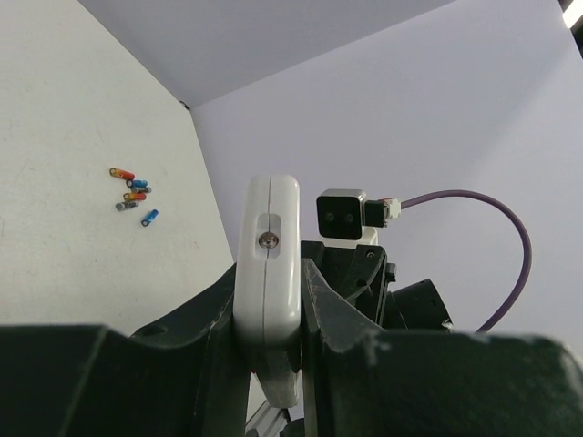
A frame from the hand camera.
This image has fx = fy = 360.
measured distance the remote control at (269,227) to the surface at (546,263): 846 millimetres
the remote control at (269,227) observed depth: 99 millimetres
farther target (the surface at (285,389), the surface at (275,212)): the surface at (285,389)
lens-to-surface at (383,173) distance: 829 millimetres
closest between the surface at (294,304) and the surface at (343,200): the surface at (294,304)
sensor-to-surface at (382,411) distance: 30 millimetres
